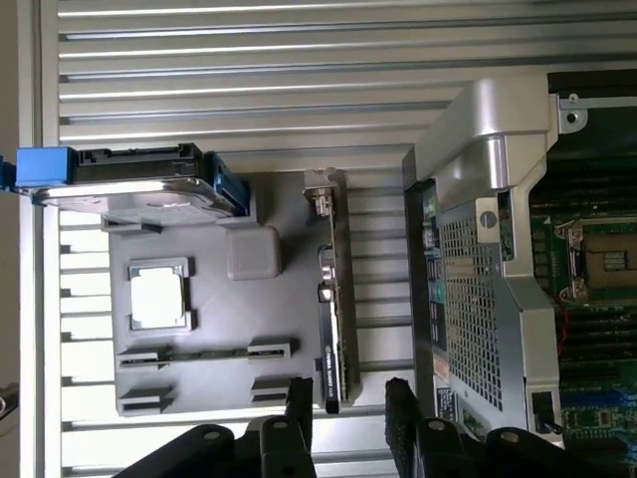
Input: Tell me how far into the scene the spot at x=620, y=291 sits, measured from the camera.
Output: 33.9 centimeters
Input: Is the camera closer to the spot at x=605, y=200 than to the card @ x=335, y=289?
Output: no
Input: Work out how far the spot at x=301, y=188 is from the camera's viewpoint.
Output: 36.0 centimeters
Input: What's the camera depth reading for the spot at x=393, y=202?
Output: 36.4 centimeters
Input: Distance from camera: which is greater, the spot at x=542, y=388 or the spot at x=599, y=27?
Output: the spot at x=599, y=27
